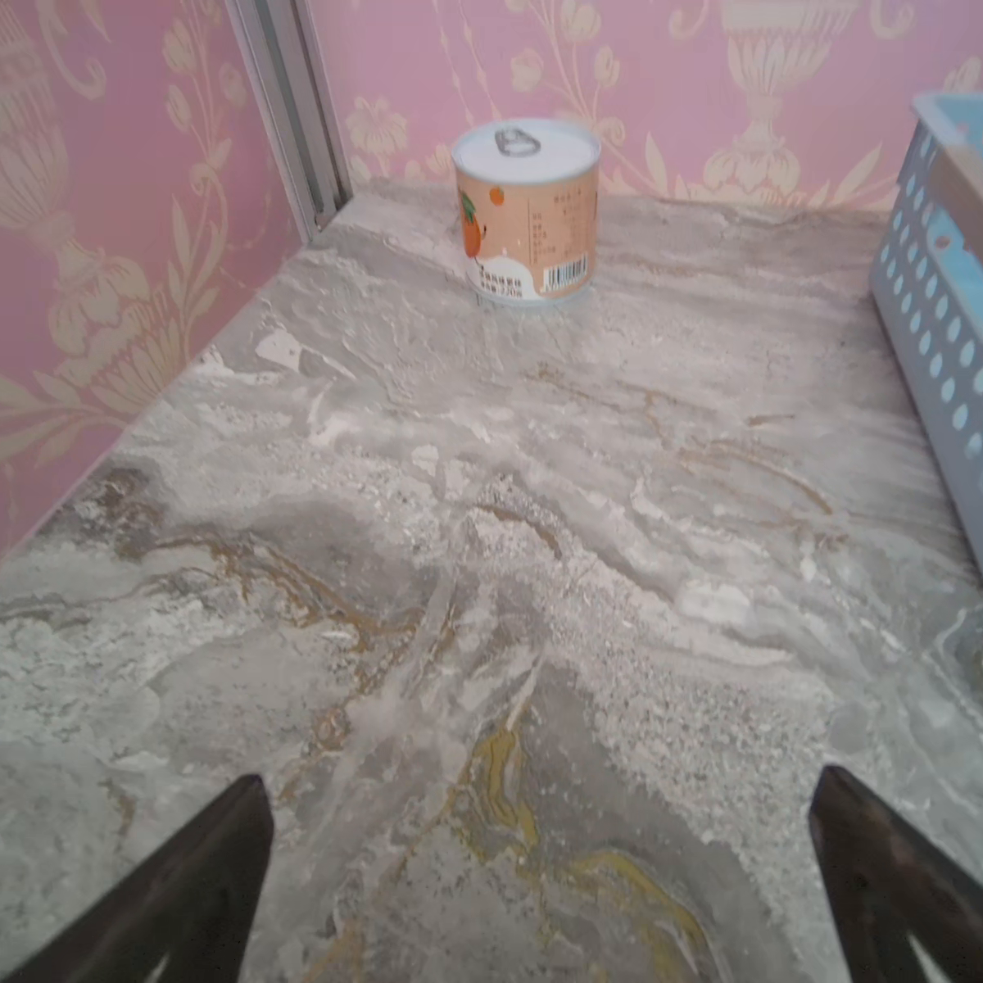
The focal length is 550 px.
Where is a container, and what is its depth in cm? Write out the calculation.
Location: (525, 161)
Edge pixels: (526, 119), (526, 305)
Size in pixels = 305 − 119 = 186 px
Actual size ≈ 9.5 cm
Distance = focal length × actual size ÷ size in pixels = 550 × 9.5 ÷ 186 = 28.1 cm
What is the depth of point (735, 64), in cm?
34.8
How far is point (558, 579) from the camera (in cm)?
19.1
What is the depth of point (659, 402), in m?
0.25
